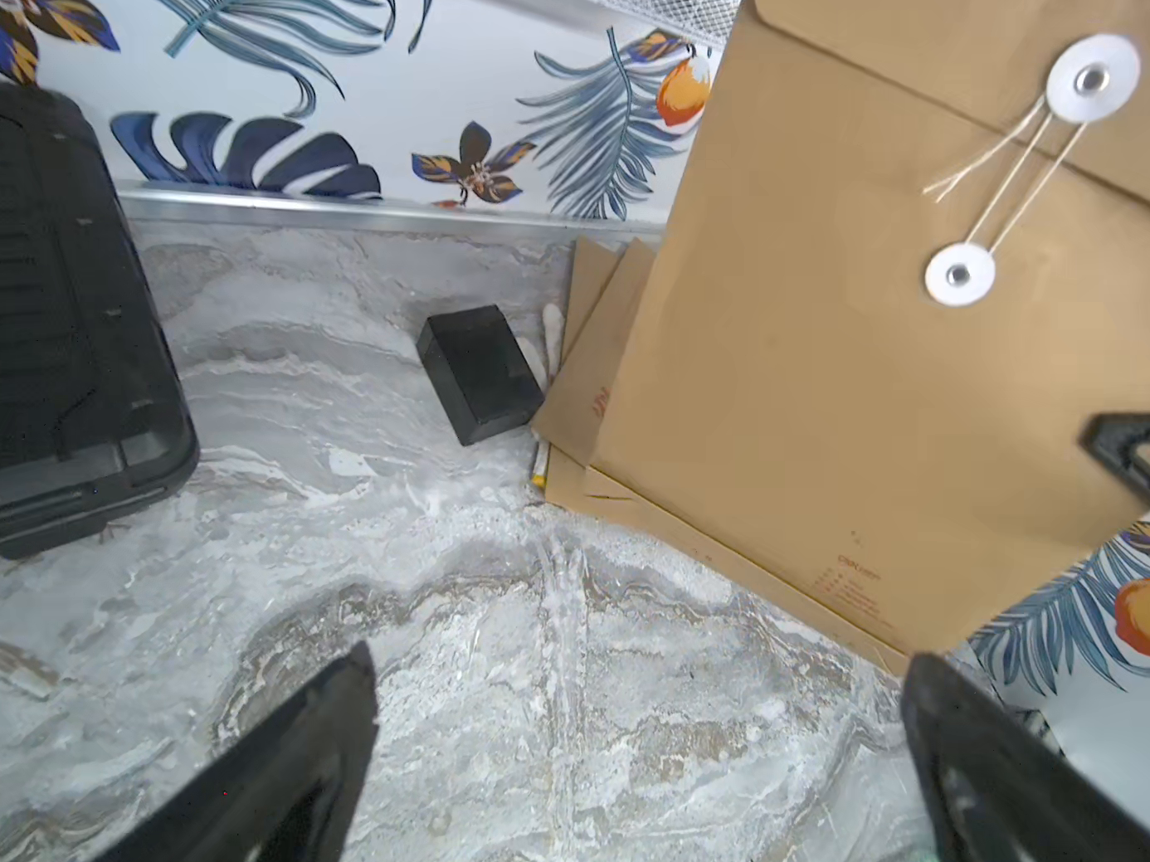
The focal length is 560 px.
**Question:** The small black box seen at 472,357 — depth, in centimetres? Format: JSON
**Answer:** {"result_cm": 47.8}

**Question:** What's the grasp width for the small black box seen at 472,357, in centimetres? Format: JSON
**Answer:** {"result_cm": 7.8}

